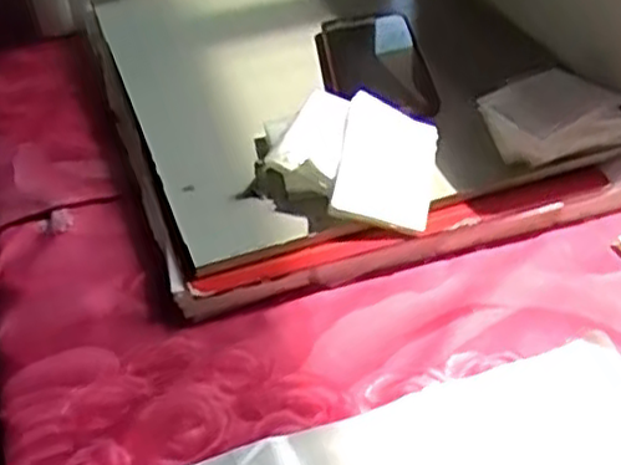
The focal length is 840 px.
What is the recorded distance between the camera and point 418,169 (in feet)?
1.861

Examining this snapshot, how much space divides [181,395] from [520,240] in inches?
9.85

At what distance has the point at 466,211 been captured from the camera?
56.0 centimetres

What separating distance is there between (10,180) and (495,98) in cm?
40.0

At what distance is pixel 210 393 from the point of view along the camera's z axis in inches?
19.33

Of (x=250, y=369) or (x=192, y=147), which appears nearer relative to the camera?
(x=250, y=369)

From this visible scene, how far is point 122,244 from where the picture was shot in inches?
24.19

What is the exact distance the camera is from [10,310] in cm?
57.8

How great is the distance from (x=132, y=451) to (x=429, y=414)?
166 mm

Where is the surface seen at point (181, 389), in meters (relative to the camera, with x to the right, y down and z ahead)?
(-0.077, 0.093, 0.493)

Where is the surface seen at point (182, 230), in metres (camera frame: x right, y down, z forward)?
(-0.086, -0.001, 0.557)

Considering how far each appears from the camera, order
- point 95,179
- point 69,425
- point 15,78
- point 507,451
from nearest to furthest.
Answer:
point 507,451, point 69,425, point 95,179, point 15,78

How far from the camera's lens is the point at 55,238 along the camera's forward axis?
621 mm

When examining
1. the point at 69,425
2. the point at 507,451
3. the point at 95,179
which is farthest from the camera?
the point at 95,179

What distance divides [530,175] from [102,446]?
32.6cm

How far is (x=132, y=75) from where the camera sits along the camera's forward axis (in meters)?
0.774

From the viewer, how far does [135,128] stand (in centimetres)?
70.9

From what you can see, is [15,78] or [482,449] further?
[15,78]

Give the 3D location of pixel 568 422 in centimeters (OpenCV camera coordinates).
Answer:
(13.7, 10.1, 44.9)

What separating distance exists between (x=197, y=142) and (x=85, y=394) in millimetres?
225

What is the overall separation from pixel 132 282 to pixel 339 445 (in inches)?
7.72

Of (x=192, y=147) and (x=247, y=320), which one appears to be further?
(x=192, y=147)

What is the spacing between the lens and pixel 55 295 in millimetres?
574
